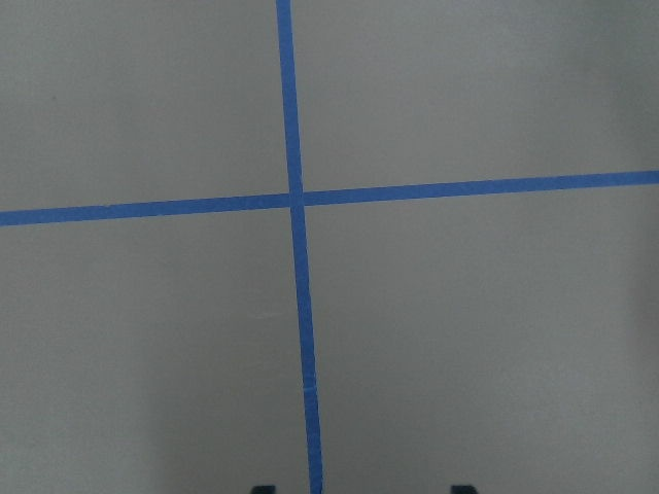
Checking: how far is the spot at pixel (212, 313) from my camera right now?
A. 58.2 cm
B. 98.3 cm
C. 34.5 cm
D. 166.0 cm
C
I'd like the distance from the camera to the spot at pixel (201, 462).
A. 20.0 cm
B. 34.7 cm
B
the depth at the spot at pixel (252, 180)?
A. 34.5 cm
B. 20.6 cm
A
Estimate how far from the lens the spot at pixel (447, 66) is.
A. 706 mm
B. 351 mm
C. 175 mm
B
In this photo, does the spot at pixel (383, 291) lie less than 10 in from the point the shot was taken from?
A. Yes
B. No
B
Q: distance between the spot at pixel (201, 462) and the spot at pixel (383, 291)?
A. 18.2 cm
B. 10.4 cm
A
